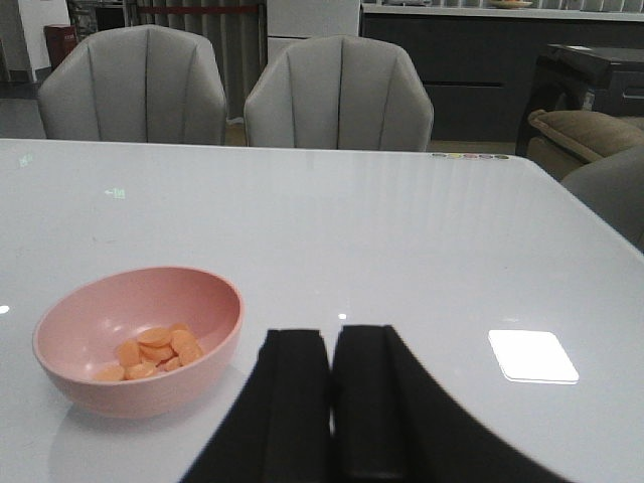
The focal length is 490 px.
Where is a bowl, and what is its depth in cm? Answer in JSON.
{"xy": [78, 334], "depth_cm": 34.8}
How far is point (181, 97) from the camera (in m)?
1.336
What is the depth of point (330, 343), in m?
0.409
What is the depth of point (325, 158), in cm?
86.9
